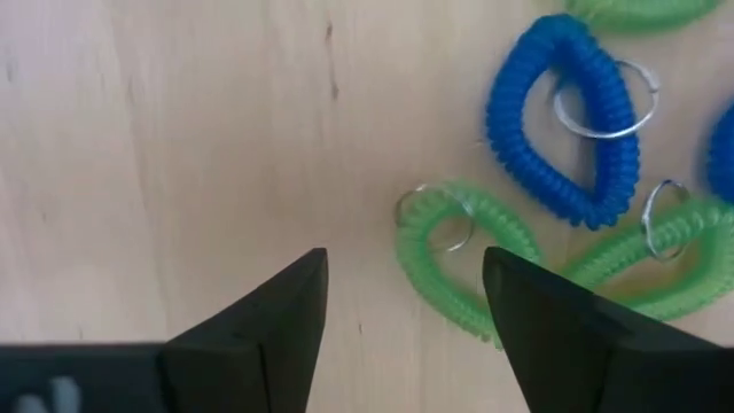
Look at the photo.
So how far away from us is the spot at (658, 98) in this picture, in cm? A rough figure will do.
Measured from the camera, the spot at (658, 98) is 11 centimetres away.
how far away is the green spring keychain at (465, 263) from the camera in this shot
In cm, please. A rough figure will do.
In this image, the depth of the green spring keychain at (465, 263) is roughly 13 centimetres.
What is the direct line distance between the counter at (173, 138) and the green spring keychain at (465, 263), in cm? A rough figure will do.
In the real scene, the counter at (173, 138) and the green spring keychain at (465, 263) are separated by 10 centimetres, point to point.
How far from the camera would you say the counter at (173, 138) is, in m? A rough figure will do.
The counter at (173, 138) lies at roughly 0.12 metres from the camera.
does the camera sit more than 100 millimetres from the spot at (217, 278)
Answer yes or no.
Yes
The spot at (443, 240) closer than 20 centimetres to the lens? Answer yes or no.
Yes
